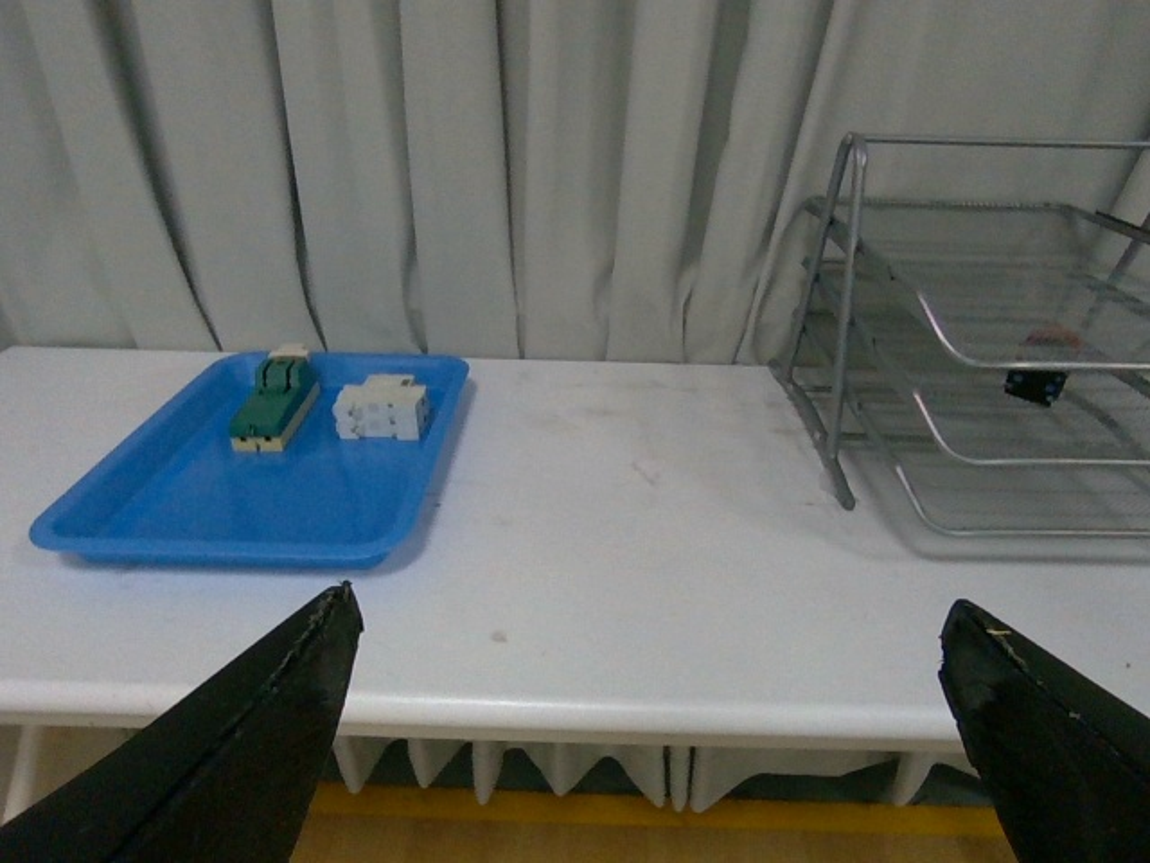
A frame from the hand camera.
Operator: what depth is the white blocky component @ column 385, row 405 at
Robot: Roughly 63.6 cm.
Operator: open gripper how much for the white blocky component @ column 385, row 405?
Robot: Roughly 8.3 cm.
